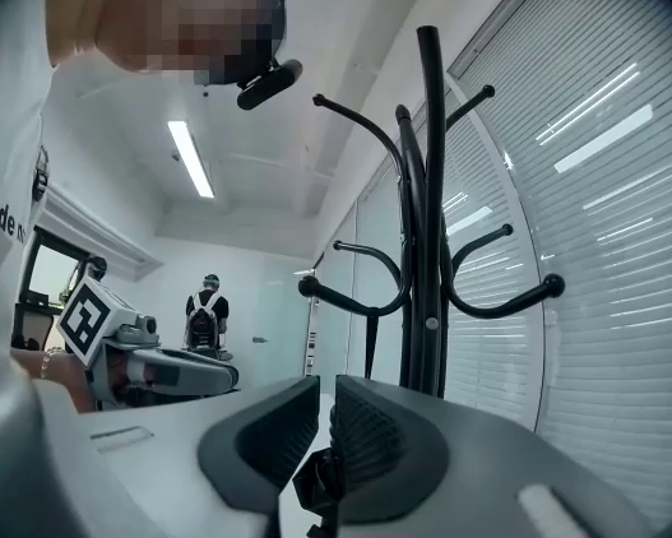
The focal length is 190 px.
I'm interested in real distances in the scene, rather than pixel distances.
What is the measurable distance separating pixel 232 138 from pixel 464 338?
3.774 m

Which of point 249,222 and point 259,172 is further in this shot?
point 249,222

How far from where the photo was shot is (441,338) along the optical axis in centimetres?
22.9

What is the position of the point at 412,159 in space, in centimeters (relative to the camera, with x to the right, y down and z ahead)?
(14.2, -20.5, 32.7)

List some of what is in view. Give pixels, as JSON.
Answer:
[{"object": "umbrella", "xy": [310, 478]}]

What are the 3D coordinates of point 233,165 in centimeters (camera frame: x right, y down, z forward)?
(-187.2, -196.3, 313.9)

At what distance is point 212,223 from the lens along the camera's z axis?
3.945 meters

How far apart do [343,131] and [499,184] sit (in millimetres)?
2790

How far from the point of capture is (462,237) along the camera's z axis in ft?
2.310

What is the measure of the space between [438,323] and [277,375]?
3.883m

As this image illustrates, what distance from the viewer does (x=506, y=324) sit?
0.475 m

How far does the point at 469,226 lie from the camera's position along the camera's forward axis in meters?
0.670

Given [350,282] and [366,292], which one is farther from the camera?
[350,282]

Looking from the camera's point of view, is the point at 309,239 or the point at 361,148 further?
the point at 309,239

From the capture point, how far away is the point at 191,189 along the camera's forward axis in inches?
139.14

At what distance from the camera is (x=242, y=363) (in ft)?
10.465

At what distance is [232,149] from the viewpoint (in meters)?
2.816

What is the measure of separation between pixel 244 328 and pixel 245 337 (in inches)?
6.95
